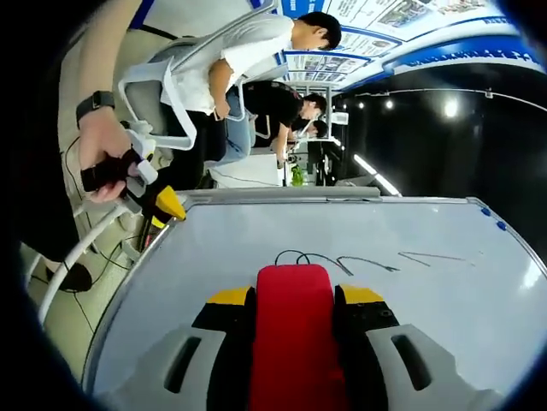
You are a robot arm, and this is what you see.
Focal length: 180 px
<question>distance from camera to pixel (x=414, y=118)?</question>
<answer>210 cm</answer>
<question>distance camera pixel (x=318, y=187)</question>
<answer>28 cm</answer>
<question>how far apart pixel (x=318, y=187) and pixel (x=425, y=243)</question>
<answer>17 cm</answer>
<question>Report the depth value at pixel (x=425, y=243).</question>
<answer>16 cm</answer>
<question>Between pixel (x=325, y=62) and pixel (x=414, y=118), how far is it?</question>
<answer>163 cm</answer>
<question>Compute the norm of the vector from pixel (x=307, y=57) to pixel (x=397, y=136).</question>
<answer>202 cm</answer>
